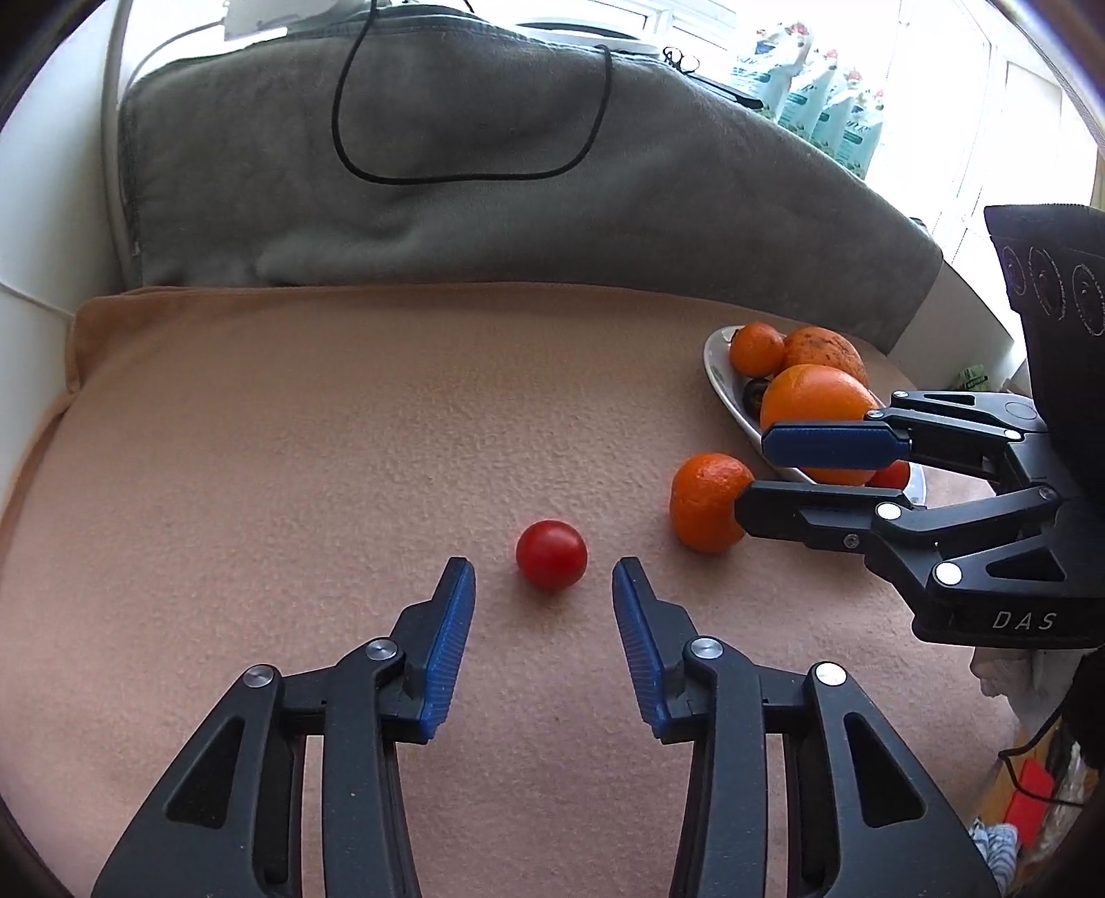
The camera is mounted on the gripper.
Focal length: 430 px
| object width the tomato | 2.6 centimeters. |
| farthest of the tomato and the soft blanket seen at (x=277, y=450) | The soft blanket. |
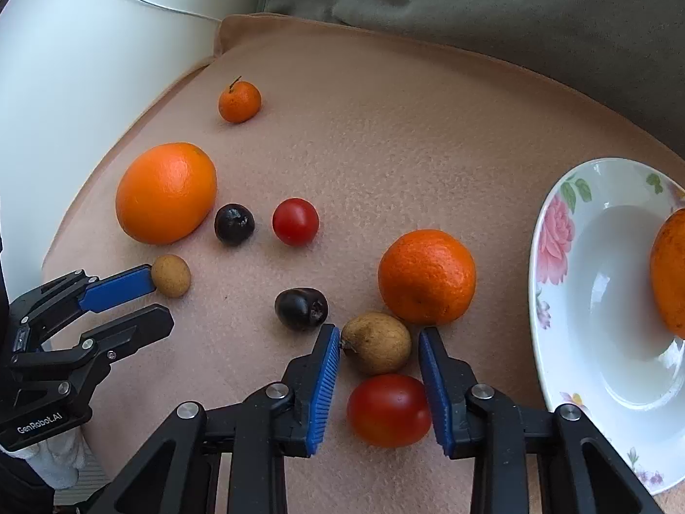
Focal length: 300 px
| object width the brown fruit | 2.5 centimeters. |
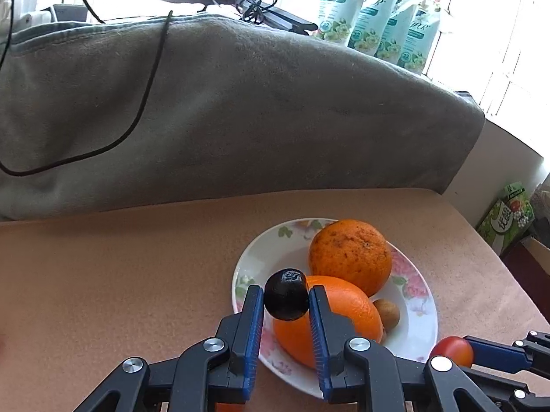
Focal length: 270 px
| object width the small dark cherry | 2.0 centimeters. |
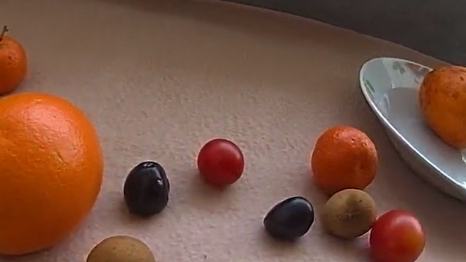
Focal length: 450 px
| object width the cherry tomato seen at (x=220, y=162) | 2.5 centimeters. |
